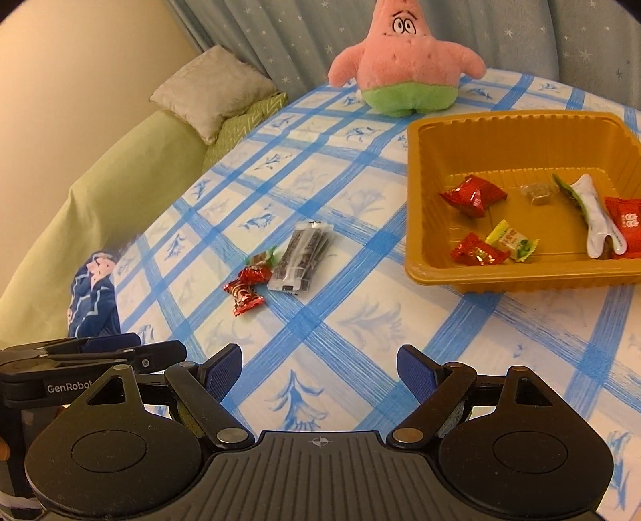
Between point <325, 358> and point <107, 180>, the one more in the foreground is point <325, 358>.
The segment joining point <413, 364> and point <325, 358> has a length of 142 millimetres.
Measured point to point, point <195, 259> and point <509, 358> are 402 millimetres apart.
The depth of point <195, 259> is 411 millimetres.
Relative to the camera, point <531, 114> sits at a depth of 225 millimetres.
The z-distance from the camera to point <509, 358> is 185 millimetres.
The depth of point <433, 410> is 67 millimetres.
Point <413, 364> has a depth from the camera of 113 millimetres.
